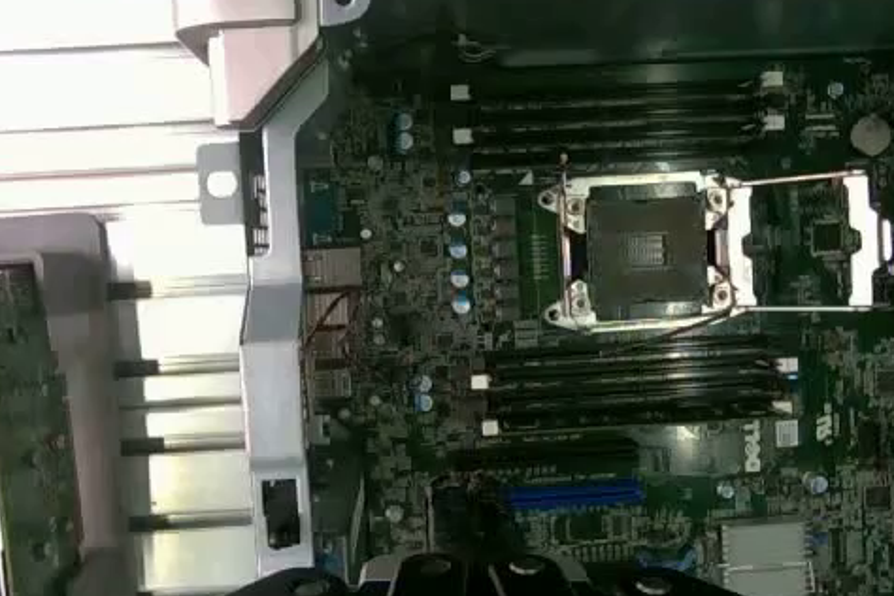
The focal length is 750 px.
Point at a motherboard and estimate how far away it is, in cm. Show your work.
Pixel: (621, 295)
Opposite edges: (610, 67), (616, 562)
Size in the image = sqrt((616 - 610)**2 + (562 - 67)**2) = 495 px
True size ~ 24.3 cm
Depth = focal length * true size / size in the image = 750 * 24.3 / 495 = 36.8 cm
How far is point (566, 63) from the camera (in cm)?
35.4
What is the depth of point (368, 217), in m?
0.358
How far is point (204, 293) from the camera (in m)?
0.375
